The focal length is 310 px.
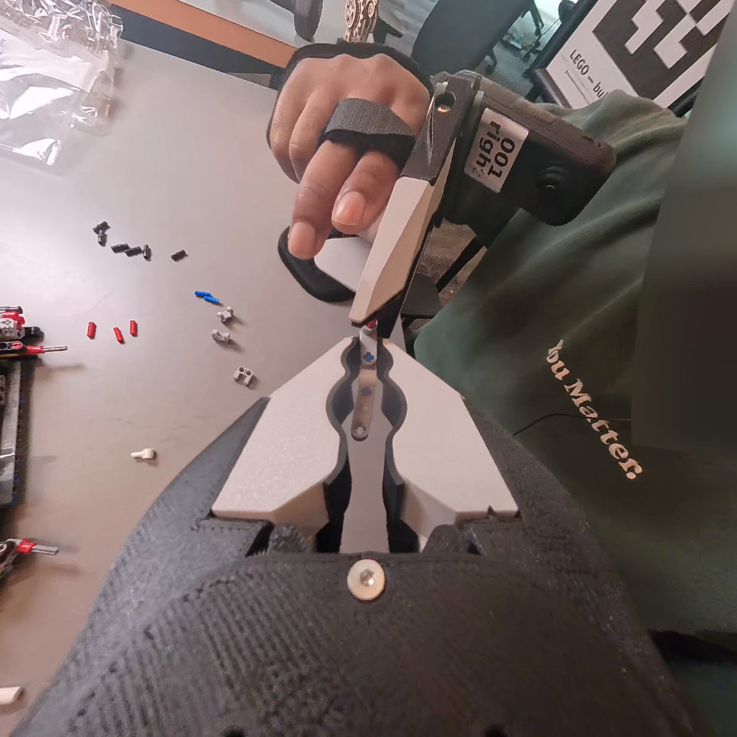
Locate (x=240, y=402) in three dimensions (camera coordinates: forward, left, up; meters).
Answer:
(0.326, 0.135, -0.036)

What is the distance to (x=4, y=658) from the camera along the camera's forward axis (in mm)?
211

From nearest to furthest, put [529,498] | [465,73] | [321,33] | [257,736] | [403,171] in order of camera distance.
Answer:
[257,736] → [529,498] → [403,171] → [465,73] → [321,33]

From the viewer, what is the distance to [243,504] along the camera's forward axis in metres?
0.065

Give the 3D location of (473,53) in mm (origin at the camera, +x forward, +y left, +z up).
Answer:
(822, -279, 837)

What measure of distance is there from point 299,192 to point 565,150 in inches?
5.82

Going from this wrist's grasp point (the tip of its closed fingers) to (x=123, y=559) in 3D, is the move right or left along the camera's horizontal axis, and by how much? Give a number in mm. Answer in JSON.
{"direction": "left", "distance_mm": 45}

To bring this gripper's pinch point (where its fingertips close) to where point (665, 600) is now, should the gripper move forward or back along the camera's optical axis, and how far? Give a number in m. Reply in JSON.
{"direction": "forward", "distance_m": 0.055}

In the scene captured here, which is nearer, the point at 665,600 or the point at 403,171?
the point at 403,171

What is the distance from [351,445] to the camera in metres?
0.352

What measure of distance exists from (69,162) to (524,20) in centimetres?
498.7

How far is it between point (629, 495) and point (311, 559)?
27.0cm

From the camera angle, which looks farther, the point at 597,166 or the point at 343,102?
the point at 597,166

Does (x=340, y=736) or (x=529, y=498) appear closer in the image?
(x=340, y=736)

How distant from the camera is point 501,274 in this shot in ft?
1.109

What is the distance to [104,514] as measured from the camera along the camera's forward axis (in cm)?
25.6

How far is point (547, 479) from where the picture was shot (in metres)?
0.071

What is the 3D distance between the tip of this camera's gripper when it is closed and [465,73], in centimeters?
14.0

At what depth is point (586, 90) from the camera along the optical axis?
515 millimetres

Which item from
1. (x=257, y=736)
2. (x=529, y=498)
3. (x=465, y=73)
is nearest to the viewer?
(x=257, y=736)

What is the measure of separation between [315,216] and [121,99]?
1.641ft

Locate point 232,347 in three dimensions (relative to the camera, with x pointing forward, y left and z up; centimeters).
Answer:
(34.4, 15.1, 2.3)

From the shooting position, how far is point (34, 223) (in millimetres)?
318

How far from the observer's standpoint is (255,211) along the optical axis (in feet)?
1.384

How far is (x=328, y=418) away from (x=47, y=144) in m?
0.498

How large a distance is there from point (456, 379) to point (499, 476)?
29.0cm

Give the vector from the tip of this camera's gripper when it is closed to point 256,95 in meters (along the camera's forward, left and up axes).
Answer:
(0.350, 0.183, 0.430)
